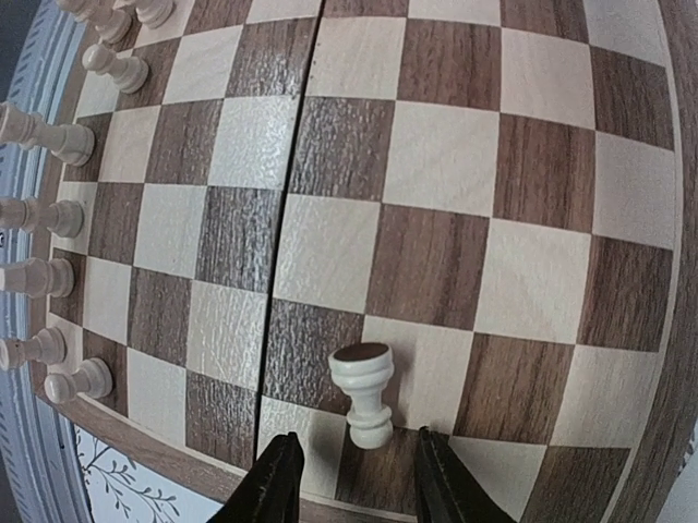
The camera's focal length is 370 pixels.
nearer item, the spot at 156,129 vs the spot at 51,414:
The spot at 156,129
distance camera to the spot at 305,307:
104 mm
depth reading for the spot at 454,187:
96 mm
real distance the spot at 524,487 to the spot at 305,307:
86 mm
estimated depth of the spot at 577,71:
88 mm
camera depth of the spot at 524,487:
88 mm
